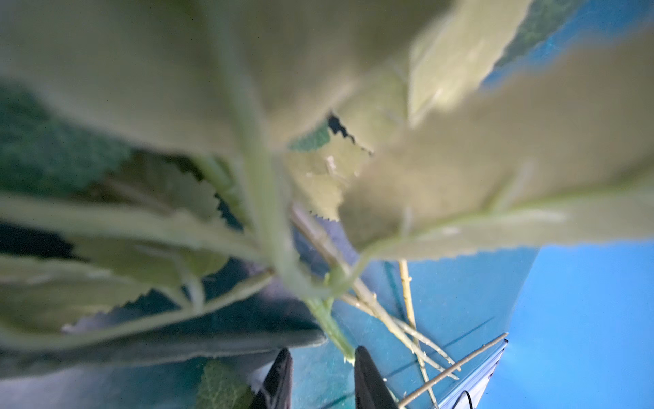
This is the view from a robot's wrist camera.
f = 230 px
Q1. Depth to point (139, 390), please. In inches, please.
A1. 2.7 inches

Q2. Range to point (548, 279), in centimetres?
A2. 31.2 centimetres

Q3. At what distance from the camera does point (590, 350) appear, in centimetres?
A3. 30.1 centimetres

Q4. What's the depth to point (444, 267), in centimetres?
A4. 16.1 centimetres

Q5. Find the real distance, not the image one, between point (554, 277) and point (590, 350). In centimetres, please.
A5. 9.8 centimetres

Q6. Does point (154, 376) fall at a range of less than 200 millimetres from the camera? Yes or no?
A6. yes

